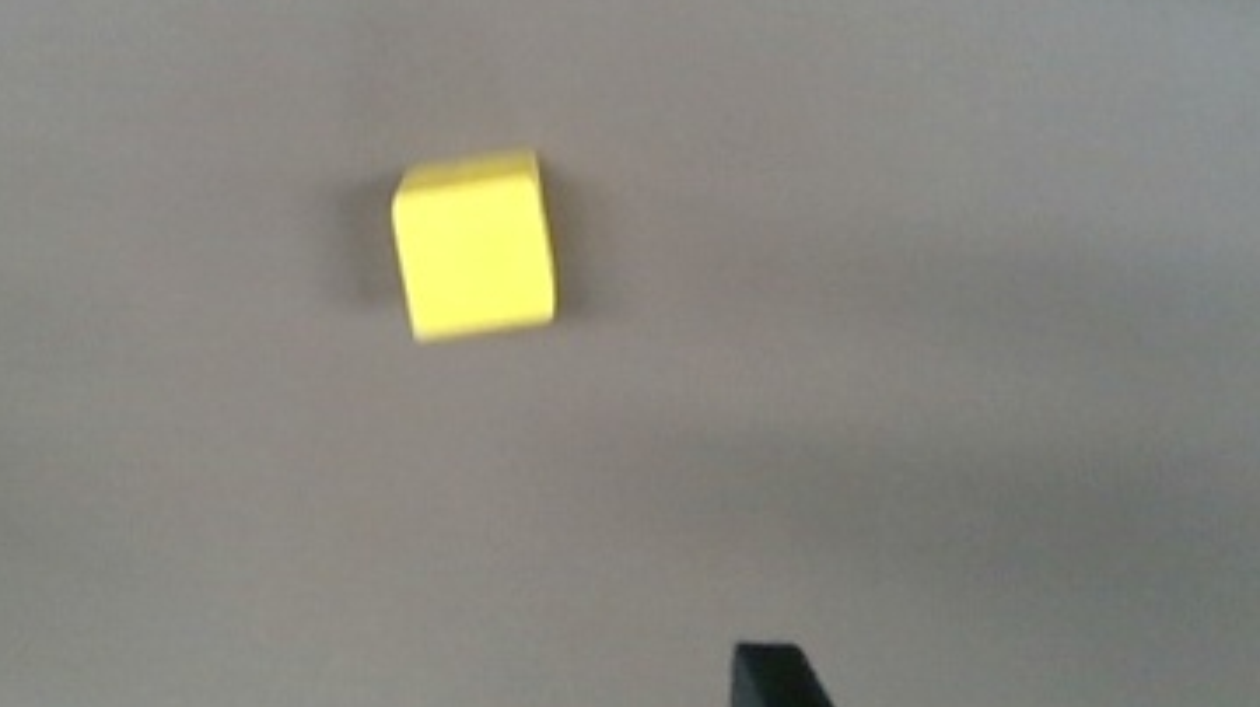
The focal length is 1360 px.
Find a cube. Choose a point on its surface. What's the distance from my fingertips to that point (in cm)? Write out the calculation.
Where the fingertips would meet: at (346, 677), depth: about 16.4 cm
Cube: at (474, 250), depth: about 45.5 cm
Forward = object depth - fingertip depth = 45.5 - 16.4 = 29.1 cm
Right of the fingertips: about 2.4 cm
Down from the fingertips: about -3.8 cm
Distance = sqrt(forward^2 + right^2 + down^2) = sqrt(29.1^2 + 2.4^2 + (-3.8)^2) = 29.4 cm
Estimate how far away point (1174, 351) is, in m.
0.49
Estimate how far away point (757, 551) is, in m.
0.53
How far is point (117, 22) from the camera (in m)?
0.50
